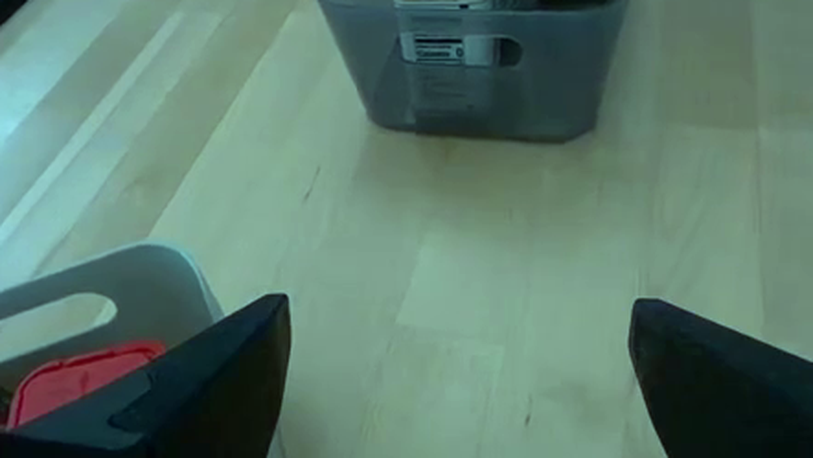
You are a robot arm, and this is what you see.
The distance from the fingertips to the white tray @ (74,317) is 9 in.
